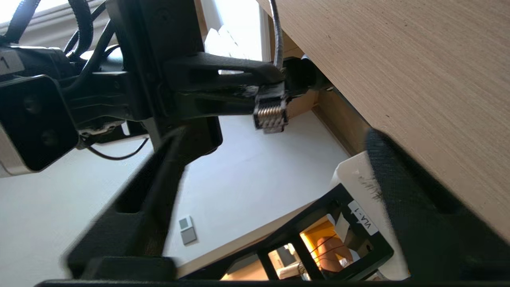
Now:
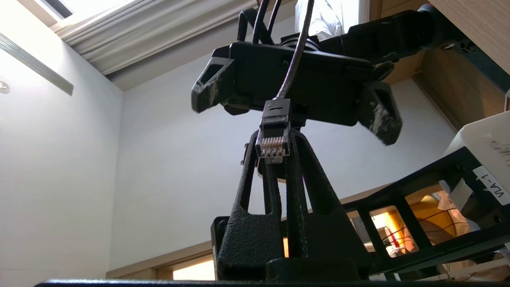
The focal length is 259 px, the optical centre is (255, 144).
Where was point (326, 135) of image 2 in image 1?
[242, 165]
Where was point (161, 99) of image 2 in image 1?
hidden
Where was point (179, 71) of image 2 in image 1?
hidden
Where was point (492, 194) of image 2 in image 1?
[363, 226]
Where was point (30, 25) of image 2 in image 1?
out of view
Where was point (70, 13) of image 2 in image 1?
out of view
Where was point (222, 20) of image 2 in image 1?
hidden
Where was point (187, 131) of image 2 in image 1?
[87, 169]
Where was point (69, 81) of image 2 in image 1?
out of view
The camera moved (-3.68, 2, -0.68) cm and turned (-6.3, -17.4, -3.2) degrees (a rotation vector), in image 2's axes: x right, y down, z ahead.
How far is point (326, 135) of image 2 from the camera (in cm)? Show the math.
In image 1: (242, 165)
Lens distortion: small
With the camera's turn undone = (242, 165) rotated by (6.3, 17.4, 3.2) degrees = (322, 138)
Shift in x = 322 - 326 = -4 px, too small to triangulate
Depth ≈ 175.5 cm
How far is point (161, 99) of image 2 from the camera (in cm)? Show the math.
In image 1: hidden, so can't triangulate
Depth ≈ 246.4 cm
